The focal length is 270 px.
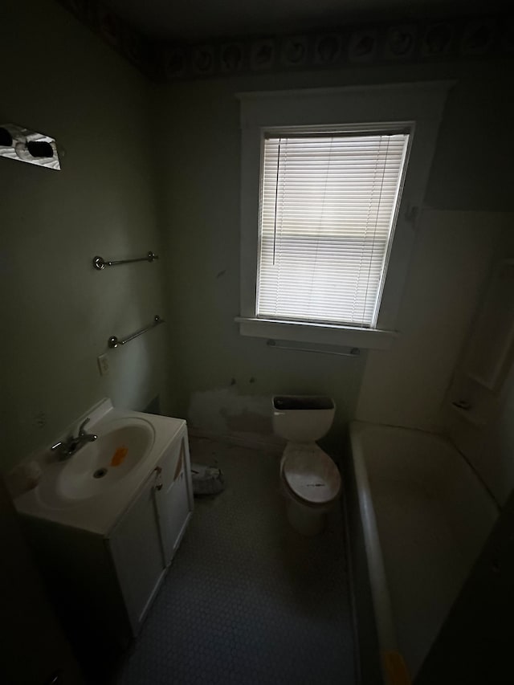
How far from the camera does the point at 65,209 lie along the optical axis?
113cm

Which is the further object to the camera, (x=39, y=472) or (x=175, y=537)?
(x=175, y=537)

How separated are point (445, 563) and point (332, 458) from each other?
2.70 feet

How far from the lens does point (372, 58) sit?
131 cm

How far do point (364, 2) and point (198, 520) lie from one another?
273cm

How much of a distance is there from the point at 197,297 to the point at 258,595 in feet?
5.64

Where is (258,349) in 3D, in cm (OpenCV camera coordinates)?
(1, 5, 196)

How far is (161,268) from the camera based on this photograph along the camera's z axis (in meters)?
1.85

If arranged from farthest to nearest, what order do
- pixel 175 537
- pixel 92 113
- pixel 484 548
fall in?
pixel 175 537, pixel 92 113, pixel 484 548

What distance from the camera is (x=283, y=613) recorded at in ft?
4.32

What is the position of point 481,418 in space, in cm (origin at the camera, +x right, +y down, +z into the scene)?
(125, 43, 154)

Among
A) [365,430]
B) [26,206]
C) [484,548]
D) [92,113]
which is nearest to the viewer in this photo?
[484,548]

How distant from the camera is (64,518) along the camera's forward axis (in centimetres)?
96

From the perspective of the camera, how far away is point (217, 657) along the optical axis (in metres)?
1.17

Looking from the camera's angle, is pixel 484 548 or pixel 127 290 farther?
pixel 127 290

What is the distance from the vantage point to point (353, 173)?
1463mm

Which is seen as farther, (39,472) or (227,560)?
(227,560)

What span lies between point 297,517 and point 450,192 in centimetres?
196

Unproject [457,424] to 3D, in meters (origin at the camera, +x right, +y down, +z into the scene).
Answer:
(1.28, 0.52, 1.75)

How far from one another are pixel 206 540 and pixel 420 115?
98.1 inches

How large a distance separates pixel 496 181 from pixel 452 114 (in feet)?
1.27

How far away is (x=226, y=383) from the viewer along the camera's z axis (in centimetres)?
211

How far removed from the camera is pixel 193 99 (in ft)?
4.96
